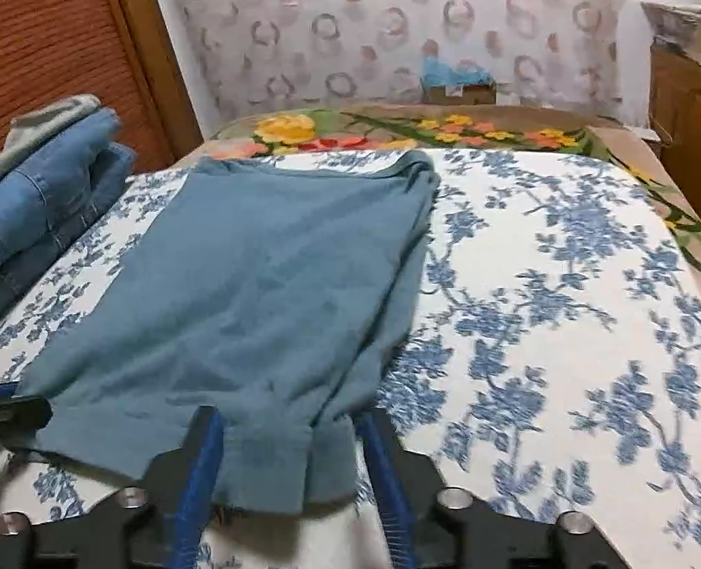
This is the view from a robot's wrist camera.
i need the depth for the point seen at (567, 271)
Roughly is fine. 234mm.
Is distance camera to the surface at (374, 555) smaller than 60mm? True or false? False.
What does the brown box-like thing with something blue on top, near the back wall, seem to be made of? It looks like cardboard.
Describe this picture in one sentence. A gripper with black and blue fingers reaches toward a blue-grey garment lying on a white cloth with a blue floral pattern, with a stack of folded clothes to the left.
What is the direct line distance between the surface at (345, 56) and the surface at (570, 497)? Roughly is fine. 2120mm.
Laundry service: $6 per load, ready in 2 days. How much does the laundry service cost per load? $6 per load
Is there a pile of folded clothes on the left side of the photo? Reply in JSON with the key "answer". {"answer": "yes"}
